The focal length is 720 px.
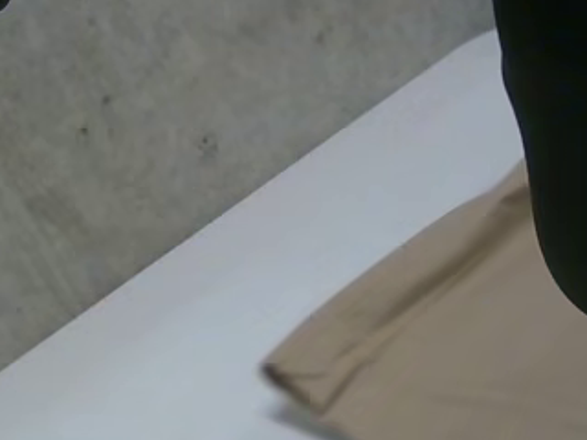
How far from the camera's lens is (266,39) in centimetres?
80.7

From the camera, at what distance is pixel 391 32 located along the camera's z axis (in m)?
0.913

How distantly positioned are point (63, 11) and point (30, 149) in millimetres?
139

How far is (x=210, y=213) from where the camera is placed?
30.00 inches

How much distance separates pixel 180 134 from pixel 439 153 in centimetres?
26.3

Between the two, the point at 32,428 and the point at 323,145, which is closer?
the point at 32,428

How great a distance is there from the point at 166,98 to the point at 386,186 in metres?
0.252

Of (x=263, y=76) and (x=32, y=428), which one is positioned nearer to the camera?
(x=32, y=428)

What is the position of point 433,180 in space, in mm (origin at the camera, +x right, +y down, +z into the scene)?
(110, -31, 595)

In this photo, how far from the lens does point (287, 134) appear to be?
0.821 meters

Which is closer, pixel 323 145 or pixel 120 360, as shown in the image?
pixel 120 360

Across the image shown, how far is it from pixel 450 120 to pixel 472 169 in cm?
13.5

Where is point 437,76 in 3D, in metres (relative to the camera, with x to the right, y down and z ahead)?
(0.169, -0.172, 0.891)

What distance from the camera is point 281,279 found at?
1.819 ft

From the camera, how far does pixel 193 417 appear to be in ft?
1.477

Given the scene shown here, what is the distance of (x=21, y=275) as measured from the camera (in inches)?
25.46

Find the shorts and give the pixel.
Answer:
(560, 420)

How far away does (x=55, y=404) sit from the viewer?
53.1 centimetres
